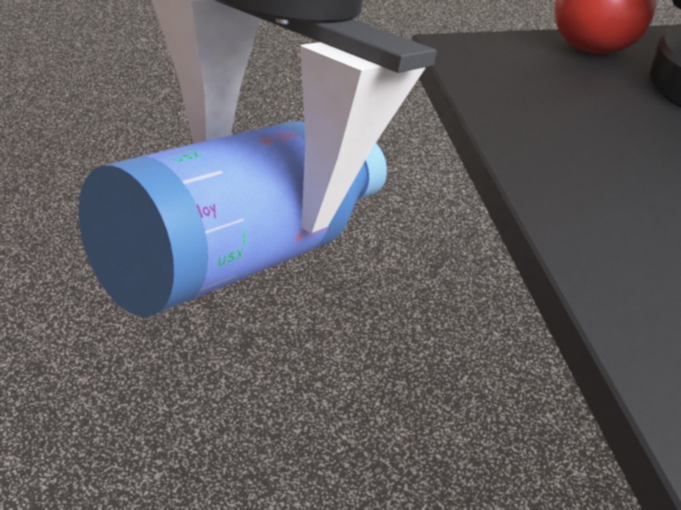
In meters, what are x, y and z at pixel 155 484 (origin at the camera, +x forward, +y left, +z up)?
(1.446, 0.339, -0.420)

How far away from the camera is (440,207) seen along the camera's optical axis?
7.194ft

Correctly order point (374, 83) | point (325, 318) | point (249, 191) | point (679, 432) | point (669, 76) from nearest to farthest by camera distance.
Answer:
point (374, 83), point (249, 191), point (679, 432), point (669, 76), point (325, 318)

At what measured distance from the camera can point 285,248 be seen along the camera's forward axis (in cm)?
31.5

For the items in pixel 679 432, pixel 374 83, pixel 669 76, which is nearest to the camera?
pixel 374 83

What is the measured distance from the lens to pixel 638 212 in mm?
491

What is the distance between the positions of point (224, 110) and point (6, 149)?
230.0cm

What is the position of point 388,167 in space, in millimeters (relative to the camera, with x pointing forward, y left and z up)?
(2364, -144, 264)

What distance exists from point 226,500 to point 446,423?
455 mm

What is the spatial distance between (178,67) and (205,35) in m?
0.023

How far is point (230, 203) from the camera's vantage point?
0.286 m

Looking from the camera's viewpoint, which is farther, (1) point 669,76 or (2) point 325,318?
(2) point 325,318

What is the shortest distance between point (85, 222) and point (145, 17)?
3235 mm

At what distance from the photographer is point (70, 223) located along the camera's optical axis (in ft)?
6.882

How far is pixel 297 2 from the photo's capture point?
266mm

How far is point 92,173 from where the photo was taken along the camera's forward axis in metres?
0.286

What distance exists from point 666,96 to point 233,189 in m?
0.448

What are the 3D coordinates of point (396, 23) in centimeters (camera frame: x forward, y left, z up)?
(329.7, -23.3, 96.8)

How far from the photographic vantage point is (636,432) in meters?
0.352

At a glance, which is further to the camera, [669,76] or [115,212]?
[669,76]

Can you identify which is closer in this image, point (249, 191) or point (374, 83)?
point (374, 83)

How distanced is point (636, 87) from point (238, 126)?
2.017 m

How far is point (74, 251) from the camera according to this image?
2.003 m
